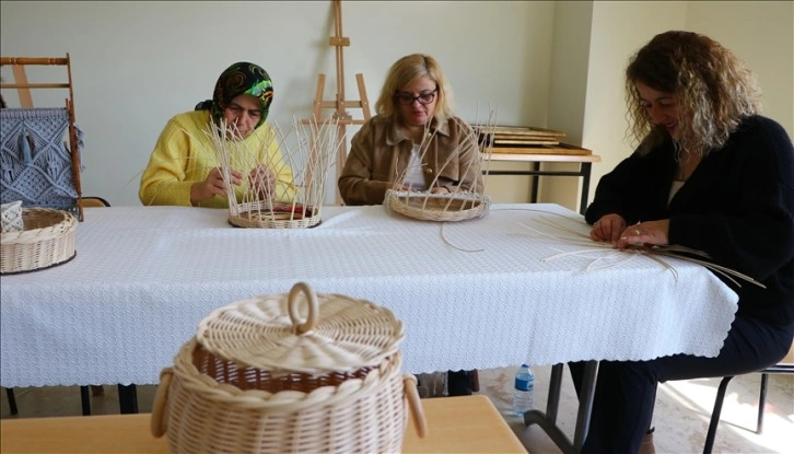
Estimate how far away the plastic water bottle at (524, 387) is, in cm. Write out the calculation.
Edge pixels: (525, 364), (520, 417)
True span ≈ 20.2 cm
Apparent span = sqrt((525 - 520)^2 + (417 - 364)^2) = 53 px
Focal length ≈ 620 px
Depth = focal length * true span / apparent span = 620 * 20.2 / 53 = 236.3 cm
